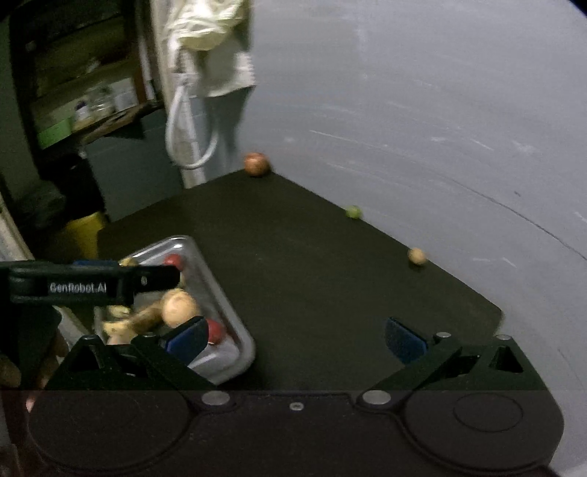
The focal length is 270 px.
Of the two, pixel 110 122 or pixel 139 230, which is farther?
pixel 110 122

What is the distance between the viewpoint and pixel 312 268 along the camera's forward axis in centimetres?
42.5

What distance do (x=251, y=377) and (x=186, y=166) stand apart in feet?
2.238

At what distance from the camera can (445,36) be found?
22.5 centimetres

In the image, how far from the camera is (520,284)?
0.293m

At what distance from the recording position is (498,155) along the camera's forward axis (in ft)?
0.841

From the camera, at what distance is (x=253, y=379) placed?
29.0 centimetres

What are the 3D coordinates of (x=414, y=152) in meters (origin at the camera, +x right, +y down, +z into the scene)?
(0.173, -0.147, 0.362)

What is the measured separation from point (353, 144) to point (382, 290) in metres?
0.254

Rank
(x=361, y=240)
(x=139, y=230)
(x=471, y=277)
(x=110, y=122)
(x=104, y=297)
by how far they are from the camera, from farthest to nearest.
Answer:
(x=110, y=122) → (x=139, y=230) → (x=361, y=240) → (x=471, y=277) → (x=104, y=297)

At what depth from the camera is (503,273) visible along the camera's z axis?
0.314 metres

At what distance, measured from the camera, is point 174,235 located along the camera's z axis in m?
0.507

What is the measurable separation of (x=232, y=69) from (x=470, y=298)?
0.710m

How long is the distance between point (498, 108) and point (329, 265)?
0.334m

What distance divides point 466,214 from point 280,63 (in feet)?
1.523

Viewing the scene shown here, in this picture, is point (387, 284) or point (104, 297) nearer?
point (104, 297)

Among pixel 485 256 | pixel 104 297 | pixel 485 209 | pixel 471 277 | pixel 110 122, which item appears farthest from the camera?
pixel 110 122

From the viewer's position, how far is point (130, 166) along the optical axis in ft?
3.426

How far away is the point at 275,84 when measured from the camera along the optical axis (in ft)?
1.743

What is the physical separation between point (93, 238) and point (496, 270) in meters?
1.975

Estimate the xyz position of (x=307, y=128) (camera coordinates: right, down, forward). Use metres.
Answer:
(0.020, -0.252, 0.526)

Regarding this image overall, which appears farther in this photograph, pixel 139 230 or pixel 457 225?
pixel 139 230

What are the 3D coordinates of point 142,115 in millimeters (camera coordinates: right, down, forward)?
(-696, -610, 982)
